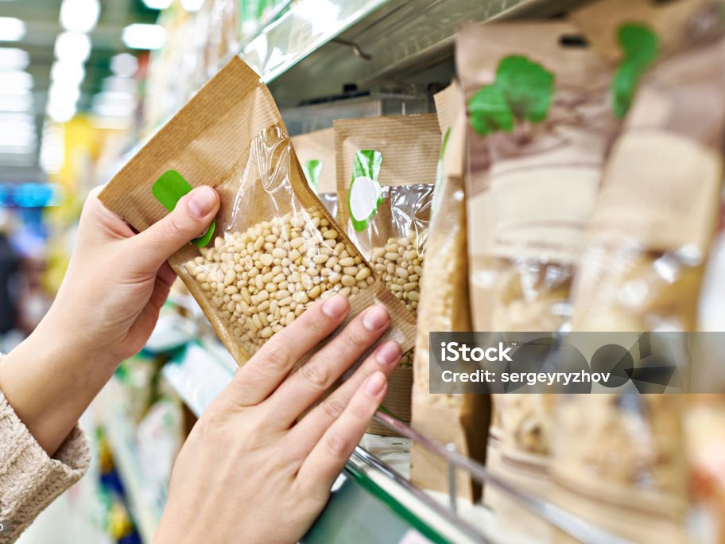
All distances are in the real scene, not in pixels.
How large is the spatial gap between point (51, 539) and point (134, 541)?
4.02ft

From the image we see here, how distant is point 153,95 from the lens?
2465 mm

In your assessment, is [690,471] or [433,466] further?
[433,466]

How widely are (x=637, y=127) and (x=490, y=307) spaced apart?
0.18 m

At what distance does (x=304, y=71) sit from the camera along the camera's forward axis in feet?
4.07

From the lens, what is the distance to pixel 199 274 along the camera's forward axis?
0.81m

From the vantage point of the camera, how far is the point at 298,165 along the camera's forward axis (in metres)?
0.80

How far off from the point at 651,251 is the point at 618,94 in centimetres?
12

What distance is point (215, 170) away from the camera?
805 millimetres

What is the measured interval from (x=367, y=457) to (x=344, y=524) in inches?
3.8

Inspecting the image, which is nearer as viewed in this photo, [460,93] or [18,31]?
[460,93]

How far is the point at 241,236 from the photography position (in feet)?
2.57

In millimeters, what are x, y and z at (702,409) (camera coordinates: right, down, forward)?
(209, 84, 406)

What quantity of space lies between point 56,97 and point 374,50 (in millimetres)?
8071

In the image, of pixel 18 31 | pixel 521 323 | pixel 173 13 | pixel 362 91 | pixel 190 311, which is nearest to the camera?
pixel 521 323

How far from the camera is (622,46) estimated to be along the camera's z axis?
44cm

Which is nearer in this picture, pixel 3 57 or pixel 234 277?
pixel 234 277

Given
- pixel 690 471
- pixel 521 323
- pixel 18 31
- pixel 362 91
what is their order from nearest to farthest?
pixel 690 471
pixel 521 323
pixel 362 91
pixel 18 31

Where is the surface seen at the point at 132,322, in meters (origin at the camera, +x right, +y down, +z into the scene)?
(-0.38, 0.08, 1.06)

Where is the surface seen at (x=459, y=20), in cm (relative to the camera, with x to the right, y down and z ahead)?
(13, -33, 85)

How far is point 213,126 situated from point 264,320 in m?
0.25

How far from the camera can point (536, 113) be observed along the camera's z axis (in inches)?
19.4

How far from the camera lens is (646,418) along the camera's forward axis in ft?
1.32
